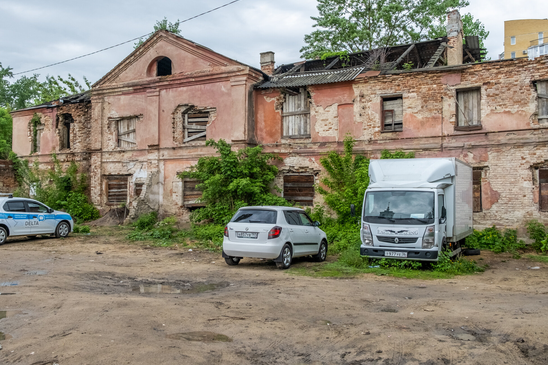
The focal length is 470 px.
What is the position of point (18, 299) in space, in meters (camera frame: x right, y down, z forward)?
(-4.08, 1.87, 7.30)

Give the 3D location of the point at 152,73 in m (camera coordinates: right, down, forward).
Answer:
(-5.98, -5.34, 22.61)

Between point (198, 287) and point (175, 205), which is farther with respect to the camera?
point (175, 205)

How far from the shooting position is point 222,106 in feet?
68.2

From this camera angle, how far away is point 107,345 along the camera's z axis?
5135 millimetres

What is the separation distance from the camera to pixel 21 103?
183 ft

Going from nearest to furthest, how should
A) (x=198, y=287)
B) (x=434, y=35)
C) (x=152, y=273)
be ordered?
1. (x=198, y=287)
2. (x=152, y=273)
3. (x=434, y=35)

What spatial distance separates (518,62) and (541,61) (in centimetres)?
67

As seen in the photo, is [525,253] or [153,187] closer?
[525,253]

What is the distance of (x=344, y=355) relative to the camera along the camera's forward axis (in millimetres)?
5327

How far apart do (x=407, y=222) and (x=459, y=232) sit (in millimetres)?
2045

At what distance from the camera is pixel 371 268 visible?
11.9 metres

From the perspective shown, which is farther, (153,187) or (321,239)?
(153,187)

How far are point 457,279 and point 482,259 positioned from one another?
408 cm

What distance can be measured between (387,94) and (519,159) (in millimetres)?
5131

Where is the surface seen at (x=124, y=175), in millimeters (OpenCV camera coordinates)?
(-7445, -345, 22903)

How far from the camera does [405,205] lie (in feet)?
39.5

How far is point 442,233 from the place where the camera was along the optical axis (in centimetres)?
1178

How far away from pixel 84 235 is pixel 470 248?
1416 cm

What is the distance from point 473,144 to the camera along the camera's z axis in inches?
668

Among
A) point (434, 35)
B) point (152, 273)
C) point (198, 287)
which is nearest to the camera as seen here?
point (198, 287)

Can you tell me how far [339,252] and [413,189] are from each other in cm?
406

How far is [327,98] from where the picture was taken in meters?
19.3
